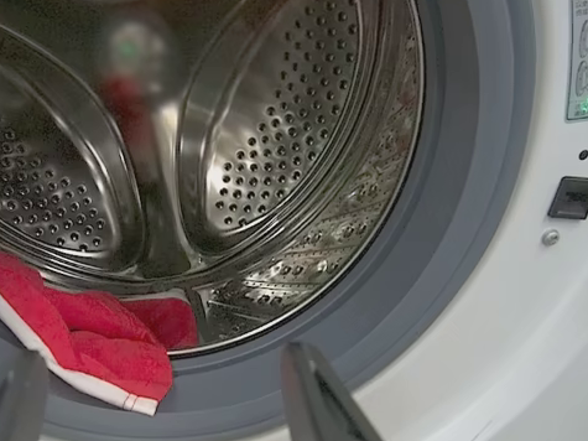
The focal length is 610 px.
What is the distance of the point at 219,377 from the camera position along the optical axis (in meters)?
0.354

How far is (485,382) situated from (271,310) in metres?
0.131

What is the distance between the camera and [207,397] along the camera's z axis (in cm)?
34.0

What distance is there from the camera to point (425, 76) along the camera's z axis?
32.5 cm

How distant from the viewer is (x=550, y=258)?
34.5cm

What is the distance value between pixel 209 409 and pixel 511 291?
0.175 metres

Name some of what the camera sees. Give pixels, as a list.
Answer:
- drum (156, 74)

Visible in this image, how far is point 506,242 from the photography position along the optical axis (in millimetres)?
334

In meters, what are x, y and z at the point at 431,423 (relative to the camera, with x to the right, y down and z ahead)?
(0.080, 0.122, 0.376)

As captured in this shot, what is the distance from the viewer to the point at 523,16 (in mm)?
280

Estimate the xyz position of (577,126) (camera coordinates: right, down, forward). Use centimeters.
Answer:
(13.0, -4.3, 31.4)

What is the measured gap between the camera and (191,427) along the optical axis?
0.332 m

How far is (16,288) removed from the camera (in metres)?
0.335

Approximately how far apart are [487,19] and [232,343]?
0.742ft

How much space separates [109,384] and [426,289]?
0.177 metres
